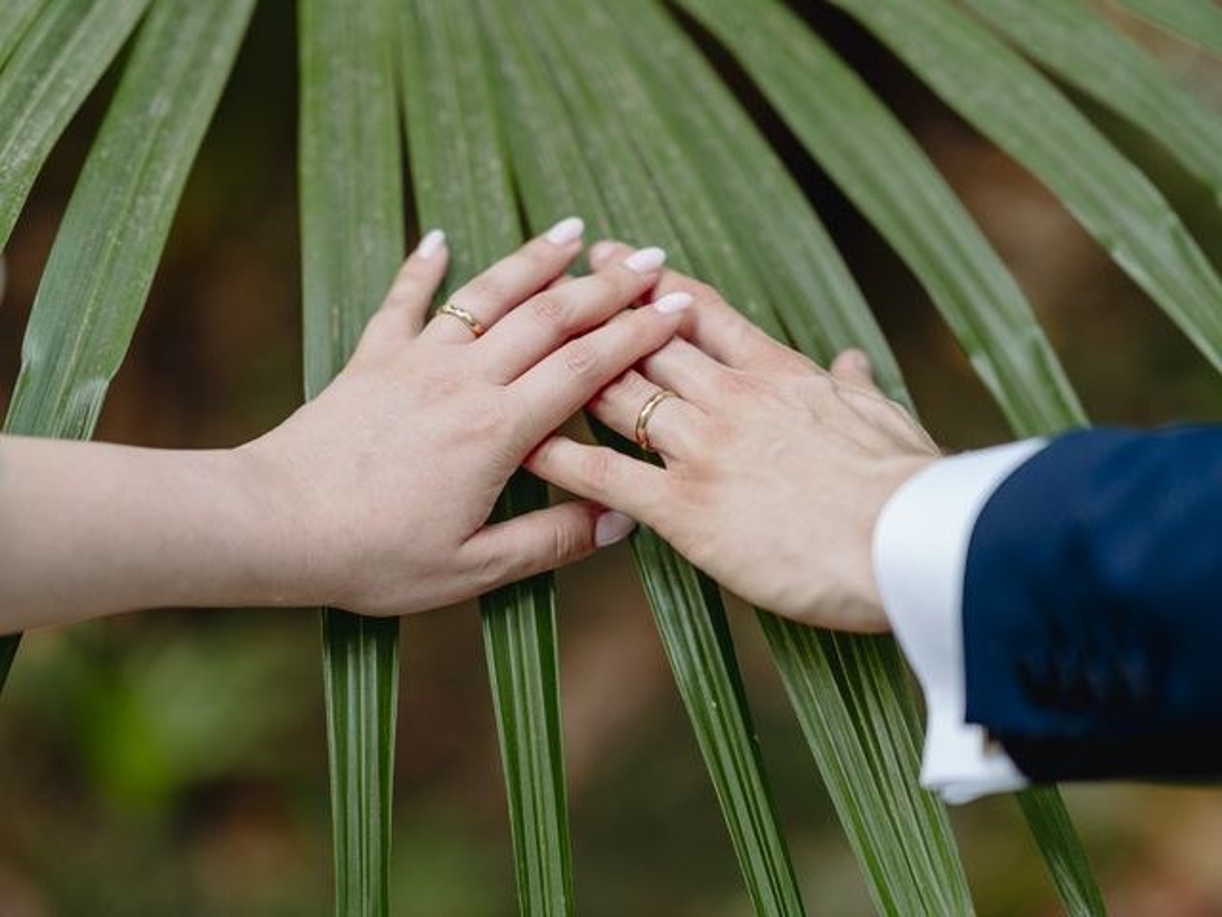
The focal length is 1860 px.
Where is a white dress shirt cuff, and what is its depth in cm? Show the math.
Position in the image: (936, 608)
Edges: (936, 463), (951, 799)
Size in the image = √((951 - 936)² + (799 - 463)²) = 336 px
Physical size ≈ 11.0 cm
Distance = focal length · physical size / size in the image = 1860 · 11.0 / 336 = 60.9 cm
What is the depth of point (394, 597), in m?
0.64
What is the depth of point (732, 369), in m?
0.69
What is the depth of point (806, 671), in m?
0.63
